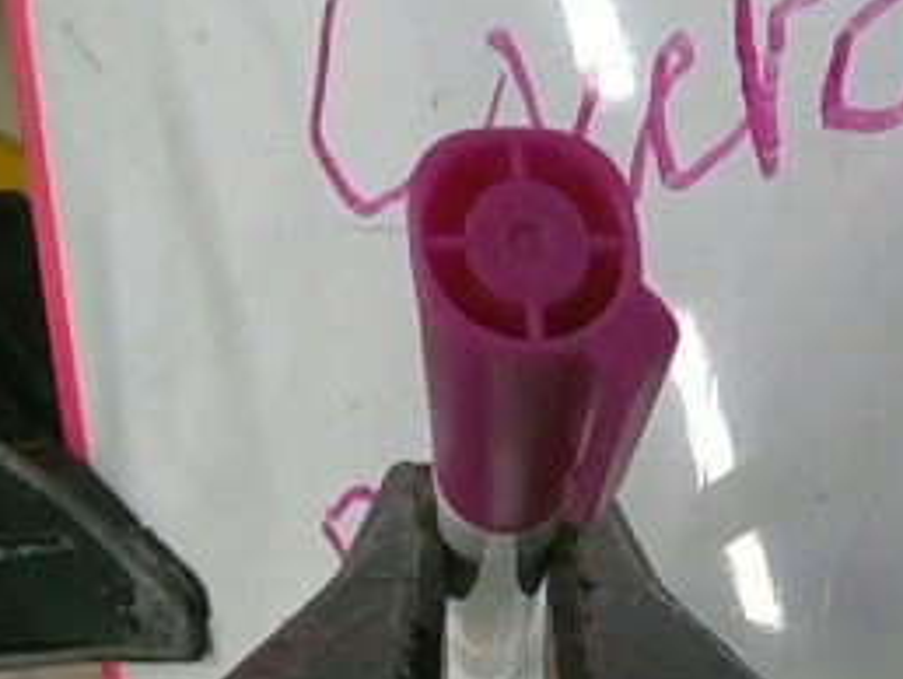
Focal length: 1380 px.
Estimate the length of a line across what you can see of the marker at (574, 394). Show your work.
Physical size: about 1.4 cm
Opposite edges: (430, 410), (660, 385)
Apparent size = sqrt((660 - 430)^2 + (410 - 385)^2) = 231 px
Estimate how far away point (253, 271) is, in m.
0.245
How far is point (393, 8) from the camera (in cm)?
21.6
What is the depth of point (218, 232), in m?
0.249
